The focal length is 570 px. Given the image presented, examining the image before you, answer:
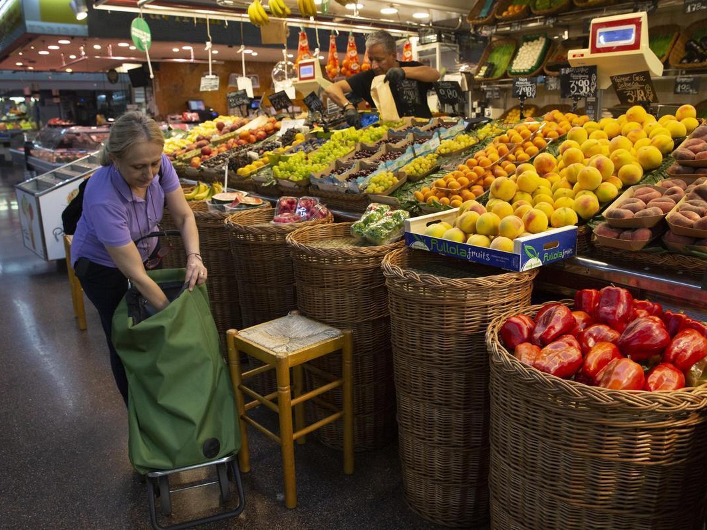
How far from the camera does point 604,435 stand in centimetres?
134

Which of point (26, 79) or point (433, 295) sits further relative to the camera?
point (26, 79)

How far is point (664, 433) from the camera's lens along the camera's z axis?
131 centimetres

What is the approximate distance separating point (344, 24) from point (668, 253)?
6.71 metres

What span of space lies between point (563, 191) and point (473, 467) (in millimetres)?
1102

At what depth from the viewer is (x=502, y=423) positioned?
1.59m

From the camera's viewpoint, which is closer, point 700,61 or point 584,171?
point 584,171

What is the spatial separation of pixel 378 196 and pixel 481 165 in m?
0.55

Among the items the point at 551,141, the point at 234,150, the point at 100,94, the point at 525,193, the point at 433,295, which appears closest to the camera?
the point at 433,295

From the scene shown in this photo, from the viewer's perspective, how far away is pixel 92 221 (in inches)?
84.5

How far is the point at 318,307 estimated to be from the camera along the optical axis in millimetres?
2477

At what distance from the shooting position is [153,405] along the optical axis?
6.83 feet

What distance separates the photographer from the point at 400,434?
222 centimetres

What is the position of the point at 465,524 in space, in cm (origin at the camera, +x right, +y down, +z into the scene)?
(42, 97, 212)

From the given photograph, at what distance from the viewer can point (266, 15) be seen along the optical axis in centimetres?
543

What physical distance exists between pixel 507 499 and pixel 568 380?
0.46m

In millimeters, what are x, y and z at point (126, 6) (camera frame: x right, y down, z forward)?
(-2494, -2833, 6304)

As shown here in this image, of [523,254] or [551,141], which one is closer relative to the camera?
[523,254]

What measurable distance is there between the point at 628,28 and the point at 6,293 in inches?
213

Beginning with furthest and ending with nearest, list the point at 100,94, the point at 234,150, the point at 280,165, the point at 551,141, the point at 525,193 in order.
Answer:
the point at 100,94, the point at 234,150, the point at 280,165, the point at 551,141, the point at 525,193

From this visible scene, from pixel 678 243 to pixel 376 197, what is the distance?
5.10ft

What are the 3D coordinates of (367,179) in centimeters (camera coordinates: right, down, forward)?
(8, -48, 316)

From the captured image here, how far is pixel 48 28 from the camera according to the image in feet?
38.3
